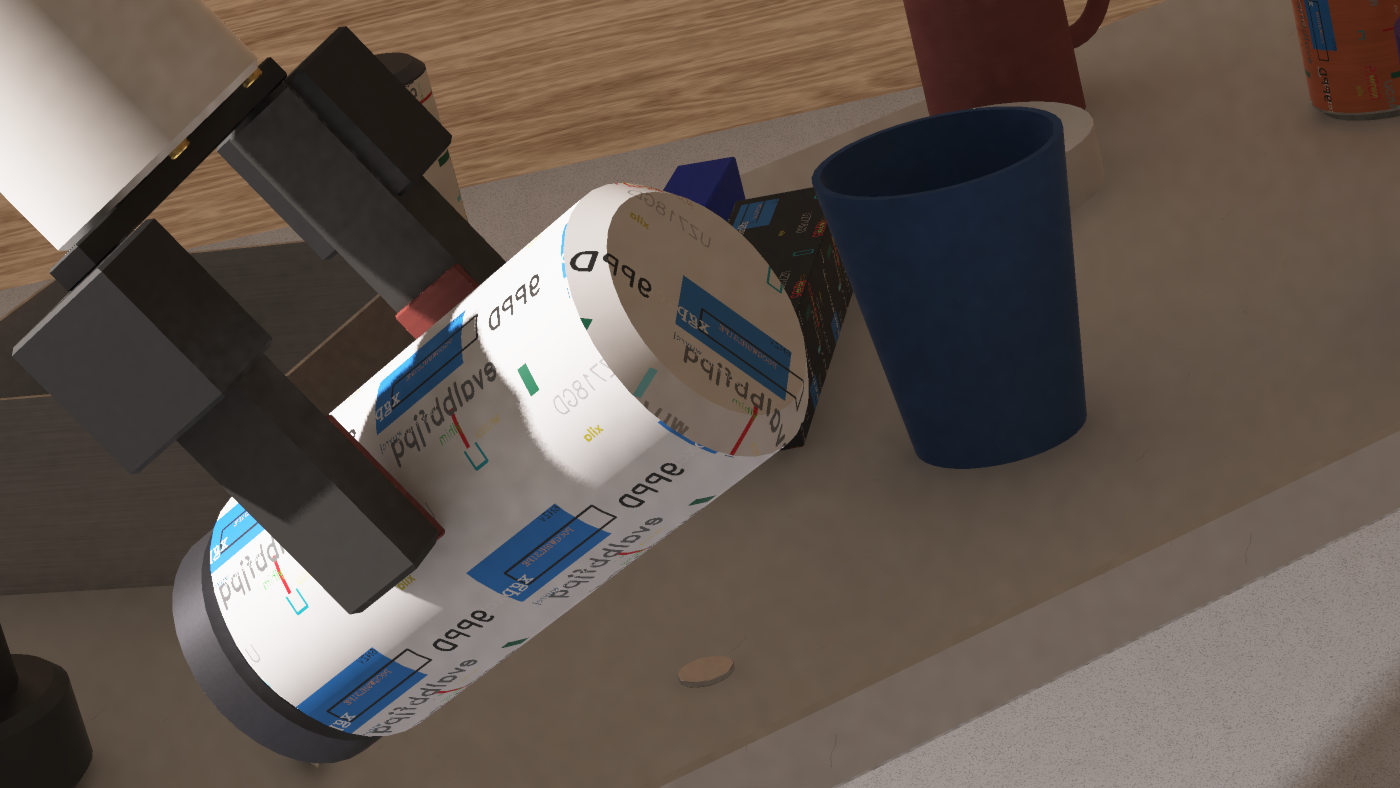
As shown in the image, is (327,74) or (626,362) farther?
(327,74)

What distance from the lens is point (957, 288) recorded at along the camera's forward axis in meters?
1.300

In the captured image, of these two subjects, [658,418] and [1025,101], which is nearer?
[658,418]

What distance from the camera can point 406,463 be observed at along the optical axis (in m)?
0.780

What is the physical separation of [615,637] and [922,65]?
48.1 centimetres

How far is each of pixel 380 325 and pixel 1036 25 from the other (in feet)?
1.246

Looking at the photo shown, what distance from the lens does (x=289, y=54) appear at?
4.428m

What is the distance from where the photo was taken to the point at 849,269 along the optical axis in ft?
4.349

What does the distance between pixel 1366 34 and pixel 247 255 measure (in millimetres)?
460

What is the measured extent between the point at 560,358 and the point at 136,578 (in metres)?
0.696

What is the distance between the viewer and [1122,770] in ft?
8.917

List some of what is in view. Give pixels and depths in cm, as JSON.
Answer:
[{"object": "jar", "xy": [514, 468], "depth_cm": 76.5}]

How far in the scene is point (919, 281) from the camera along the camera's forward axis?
130.2 centimetres

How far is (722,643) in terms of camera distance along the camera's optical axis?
1247mm

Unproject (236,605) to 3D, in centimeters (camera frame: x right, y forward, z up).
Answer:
(-9.8, 81.4, -4.5)

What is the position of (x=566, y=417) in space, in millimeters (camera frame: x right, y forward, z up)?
(-26, 755, -5)

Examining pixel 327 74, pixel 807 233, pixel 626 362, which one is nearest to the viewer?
pixel 626 362

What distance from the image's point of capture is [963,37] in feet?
5.427
